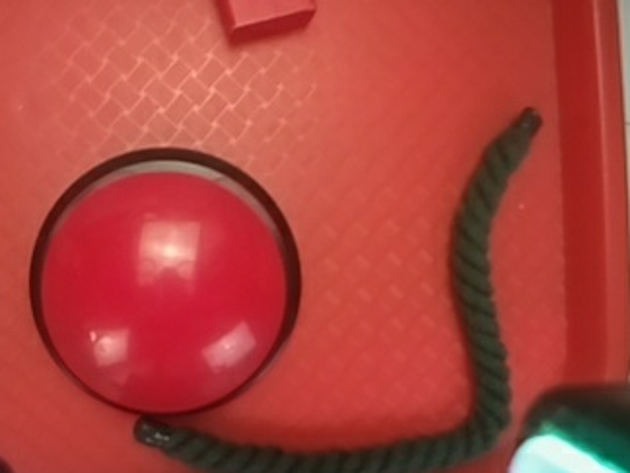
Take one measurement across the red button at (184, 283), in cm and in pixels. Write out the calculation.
True span ≈ 7.5 cm
Edges: (34, 283), (298, 283)
Apparent span = 298 − 34 = 264 px
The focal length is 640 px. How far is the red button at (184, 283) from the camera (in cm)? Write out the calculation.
Depth = focal length × true span ÷ apparent span = 640 × 7.5 ÷ 264 = 18.2 cm
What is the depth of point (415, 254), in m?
0.218
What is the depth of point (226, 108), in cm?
20.6
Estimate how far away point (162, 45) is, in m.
0.203
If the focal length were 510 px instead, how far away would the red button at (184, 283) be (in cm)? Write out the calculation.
Depth = focal length × true span ÷ apparent span = 510 × 7.5 ÷ 264 = 14.5 cm
